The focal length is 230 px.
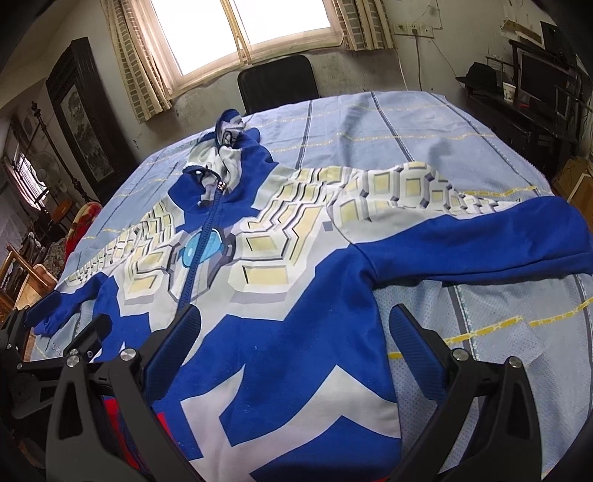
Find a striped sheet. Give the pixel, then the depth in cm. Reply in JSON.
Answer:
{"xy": [426, 141], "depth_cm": 28.5}

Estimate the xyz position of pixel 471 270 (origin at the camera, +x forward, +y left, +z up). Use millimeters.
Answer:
(138, -139, -21)

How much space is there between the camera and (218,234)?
24.9 centimetres

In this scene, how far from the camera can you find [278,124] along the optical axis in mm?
463

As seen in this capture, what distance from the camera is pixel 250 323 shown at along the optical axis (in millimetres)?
168

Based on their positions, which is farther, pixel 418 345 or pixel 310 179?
pixel 310 179

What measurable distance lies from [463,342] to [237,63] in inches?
58.02

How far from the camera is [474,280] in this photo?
13.6 centimetres

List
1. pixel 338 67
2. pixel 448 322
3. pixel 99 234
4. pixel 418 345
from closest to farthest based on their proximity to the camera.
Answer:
pixel 418 345 → pixel 448 322 → pixel 99 234 → pixel 338 67

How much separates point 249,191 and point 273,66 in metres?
1.157

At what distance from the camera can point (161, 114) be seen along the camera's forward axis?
1209 millimetres

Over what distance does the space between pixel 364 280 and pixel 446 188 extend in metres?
0.144

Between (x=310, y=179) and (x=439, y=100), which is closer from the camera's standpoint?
(x=310, y=179)

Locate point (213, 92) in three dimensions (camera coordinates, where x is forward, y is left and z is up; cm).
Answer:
(113.4, 49.6, 93.6)

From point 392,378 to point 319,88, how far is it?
1383 mm

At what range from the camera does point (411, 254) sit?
15.8cm

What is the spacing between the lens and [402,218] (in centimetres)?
17.5

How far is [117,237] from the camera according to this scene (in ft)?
1.080
